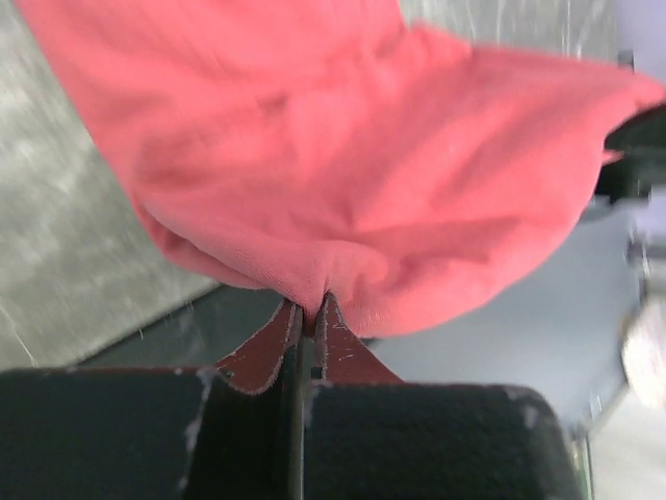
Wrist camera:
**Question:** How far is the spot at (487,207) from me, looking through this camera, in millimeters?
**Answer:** 203

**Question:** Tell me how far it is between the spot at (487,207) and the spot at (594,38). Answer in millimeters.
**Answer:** 468

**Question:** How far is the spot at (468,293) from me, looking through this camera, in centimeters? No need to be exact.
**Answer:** 17

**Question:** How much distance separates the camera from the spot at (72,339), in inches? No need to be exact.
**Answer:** 9

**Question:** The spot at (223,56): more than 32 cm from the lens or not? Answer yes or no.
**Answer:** No

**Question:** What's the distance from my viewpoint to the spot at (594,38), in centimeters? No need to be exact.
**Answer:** 51

